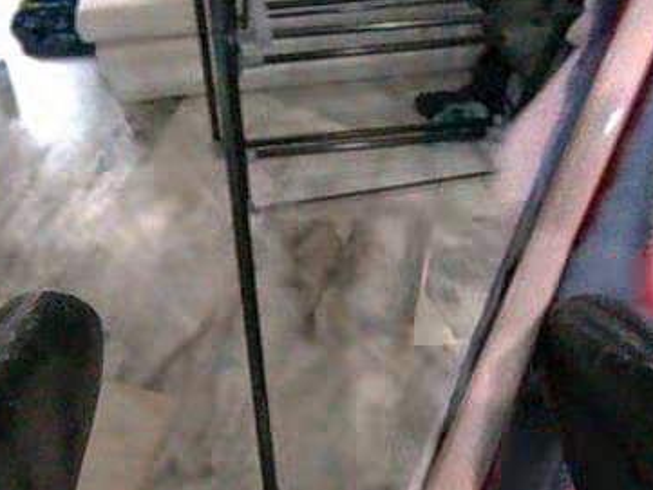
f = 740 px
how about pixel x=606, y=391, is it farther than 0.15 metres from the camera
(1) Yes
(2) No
(2) No
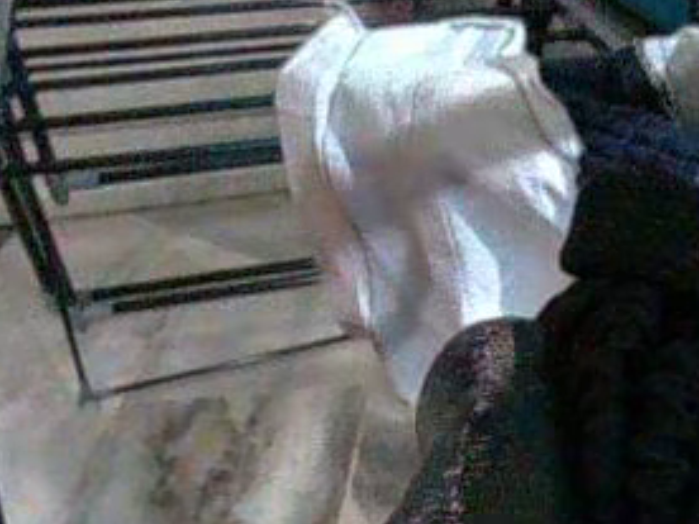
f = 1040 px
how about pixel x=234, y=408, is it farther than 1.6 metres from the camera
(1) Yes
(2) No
(2) No
